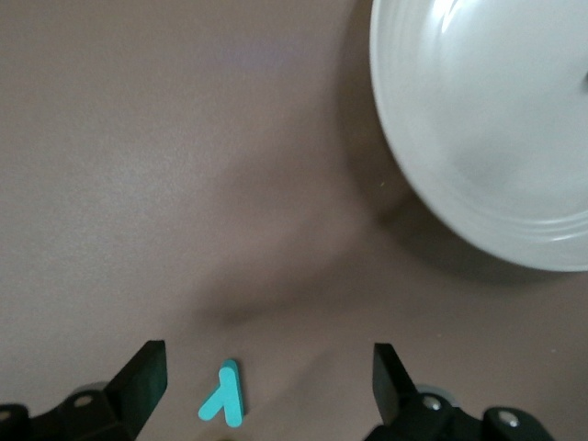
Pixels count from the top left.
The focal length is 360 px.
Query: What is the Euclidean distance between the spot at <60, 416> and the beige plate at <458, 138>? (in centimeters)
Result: Roughly 19.1 cm in a straight line.
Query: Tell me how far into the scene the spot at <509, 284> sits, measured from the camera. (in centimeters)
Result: Around 19.2 cm.
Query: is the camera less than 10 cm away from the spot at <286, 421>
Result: No
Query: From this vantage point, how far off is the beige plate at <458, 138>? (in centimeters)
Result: It's roughly 17.4 cm from the lens.
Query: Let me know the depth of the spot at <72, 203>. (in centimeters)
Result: Close to 17.5 cm.
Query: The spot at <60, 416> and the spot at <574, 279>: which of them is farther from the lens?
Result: The spot at <574, 279> is the farther one.
